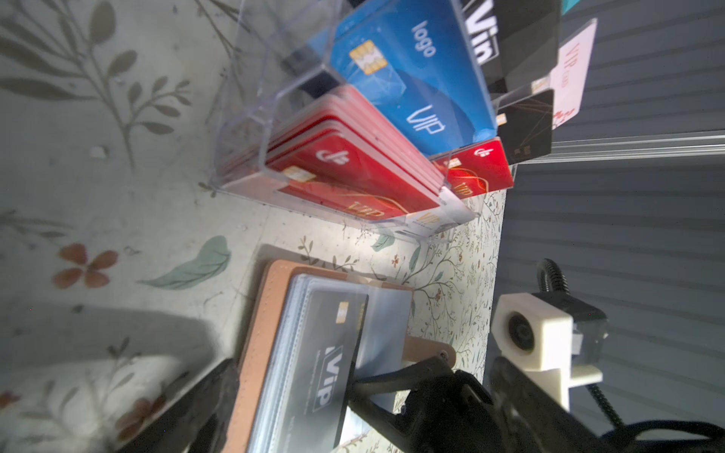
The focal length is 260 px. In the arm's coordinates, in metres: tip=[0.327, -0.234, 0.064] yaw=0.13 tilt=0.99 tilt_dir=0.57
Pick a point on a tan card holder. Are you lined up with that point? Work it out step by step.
Tan card holder: at (259, 333)
Going straight down, the gripper lands at: (290, 340)
Gap right in the picture ≈ -0.012 m
Gap up in the picture ≈ 0.007 m
Picture right, in the arm's axes = (cos(yaw), sin(yaw)) = (cos(0.13), sin(0.13)) = (0.992, 0.130)
Picture up, in the arm's axes = (-sin(yaw), cos(yaw)) = (-0.130, 0.992)
Move = gap right * picture right + gap up * picture up = -0.012 * (0.992, 0.130) + 0.007 * (-0.130, 0.992) = (-0.013, 0.005) m
Target = tip + move = (0.327, -0.234) + (-0.013, 0.005) = (0.314, -0.229) m
Distance to move = sqrt((-0.013)^2 + 0.005^2) = 0.014 m
Lined up (within 0.02 m)? 0.014 < 0.02, so yes
